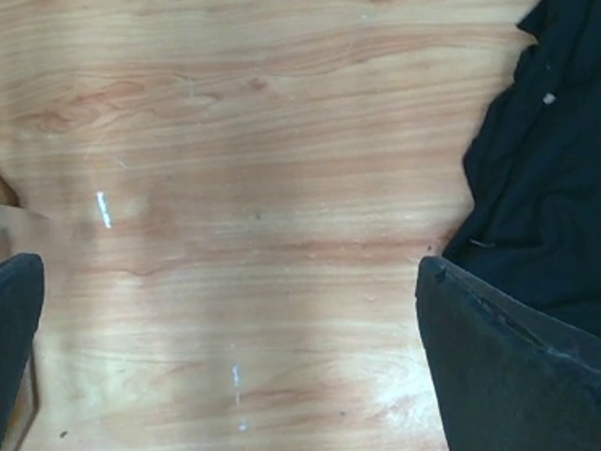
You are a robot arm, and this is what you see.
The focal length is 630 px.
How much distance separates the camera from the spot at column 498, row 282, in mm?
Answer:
368 mm
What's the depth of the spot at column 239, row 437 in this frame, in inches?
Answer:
16.1 in
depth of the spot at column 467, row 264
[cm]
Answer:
37.0 cm
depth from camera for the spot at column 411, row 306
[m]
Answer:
0.405 m
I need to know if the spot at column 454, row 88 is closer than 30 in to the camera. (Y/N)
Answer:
Y
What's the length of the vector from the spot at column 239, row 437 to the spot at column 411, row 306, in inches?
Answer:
5.4 in
